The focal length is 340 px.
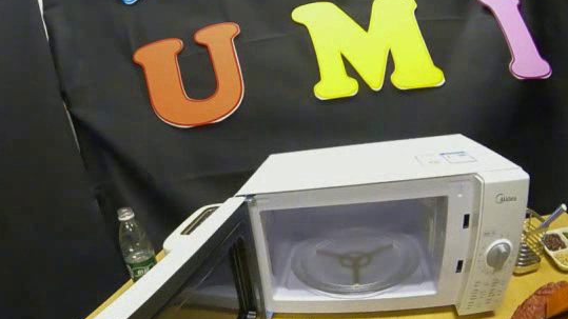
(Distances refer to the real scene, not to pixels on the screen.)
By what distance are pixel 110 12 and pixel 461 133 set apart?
39.51 inches

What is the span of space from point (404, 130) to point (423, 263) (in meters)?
0.41

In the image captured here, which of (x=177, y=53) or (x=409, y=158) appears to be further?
(x=177, y=53)

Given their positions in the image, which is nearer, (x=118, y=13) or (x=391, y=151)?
(x=391, y=151)

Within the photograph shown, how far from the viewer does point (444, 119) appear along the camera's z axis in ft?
2.60

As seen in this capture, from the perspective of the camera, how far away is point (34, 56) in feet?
2.36

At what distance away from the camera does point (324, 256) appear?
583 mm

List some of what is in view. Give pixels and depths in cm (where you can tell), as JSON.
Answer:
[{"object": "water bottle", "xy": [135, 243]}, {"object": "white microwave", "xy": [403, 183], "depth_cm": 40.1}, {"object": "glass turntable", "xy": [355, 260]}]

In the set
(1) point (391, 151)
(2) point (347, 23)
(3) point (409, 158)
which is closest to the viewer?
(3) point (409, 158)

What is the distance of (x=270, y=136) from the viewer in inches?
32.72

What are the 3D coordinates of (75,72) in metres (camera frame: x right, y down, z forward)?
(-0.569, -0.310, 0.802)

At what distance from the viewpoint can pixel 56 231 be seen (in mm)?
729

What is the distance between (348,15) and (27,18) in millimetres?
890

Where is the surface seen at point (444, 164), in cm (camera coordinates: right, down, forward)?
(23.0, 0.0, 43.9)

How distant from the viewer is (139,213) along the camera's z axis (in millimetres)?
877

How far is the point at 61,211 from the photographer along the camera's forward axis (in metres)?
0.75

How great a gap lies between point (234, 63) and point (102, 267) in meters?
0.75

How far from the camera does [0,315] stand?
55.4 cm
